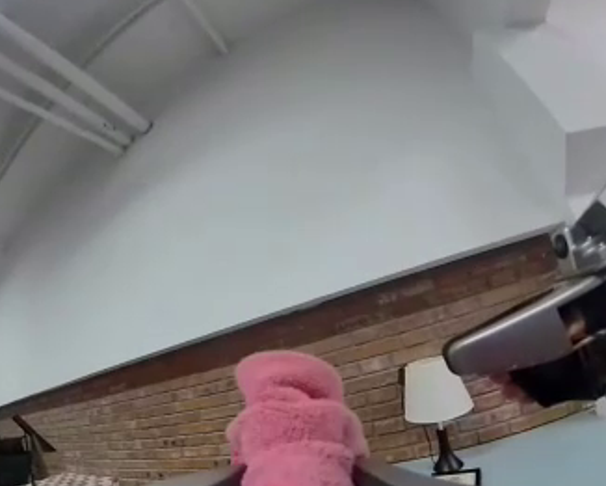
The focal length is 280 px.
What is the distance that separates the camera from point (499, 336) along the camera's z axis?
143mm

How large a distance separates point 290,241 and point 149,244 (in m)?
0.753

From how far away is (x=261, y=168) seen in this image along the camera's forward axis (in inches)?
47.11

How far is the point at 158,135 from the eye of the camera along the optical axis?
5.062ft

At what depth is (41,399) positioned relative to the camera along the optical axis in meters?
1.549

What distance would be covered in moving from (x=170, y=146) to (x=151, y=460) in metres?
1.728

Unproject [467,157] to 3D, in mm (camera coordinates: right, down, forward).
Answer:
(567, -321, 943)

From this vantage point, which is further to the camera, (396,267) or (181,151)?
(181,151)

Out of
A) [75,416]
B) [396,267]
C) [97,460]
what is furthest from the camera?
[75,416]

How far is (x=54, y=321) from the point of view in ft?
4.824

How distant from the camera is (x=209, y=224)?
1201 mm

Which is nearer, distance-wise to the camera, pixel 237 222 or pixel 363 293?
pixel 363 293

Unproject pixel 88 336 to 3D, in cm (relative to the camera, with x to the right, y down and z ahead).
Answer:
(-124.6, 46.9, 129.5)

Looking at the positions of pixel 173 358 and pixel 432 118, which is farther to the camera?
pixel 173 358

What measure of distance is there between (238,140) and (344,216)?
2.109ft

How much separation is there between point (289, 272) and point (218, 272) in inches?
12.18

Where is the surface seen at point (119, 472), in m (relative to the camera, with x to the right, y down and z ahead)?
(-1.122, 1.312, 1.101)

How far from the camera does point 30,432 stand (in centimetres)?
88.8

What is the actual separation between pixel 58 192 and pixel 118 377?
1647 mm

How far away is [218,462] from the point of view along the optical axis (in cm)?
96.4

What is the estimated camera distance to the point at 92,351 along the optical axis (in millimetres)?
1252

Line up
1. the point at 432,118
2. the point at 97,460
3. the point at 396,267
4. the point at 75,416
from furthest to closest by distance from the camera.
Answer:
the point at 75,416 > the point at 97,460 > the point at 432,118 > the point at 396,267

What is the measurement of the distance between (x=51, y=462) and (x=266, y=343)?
7.854 ft
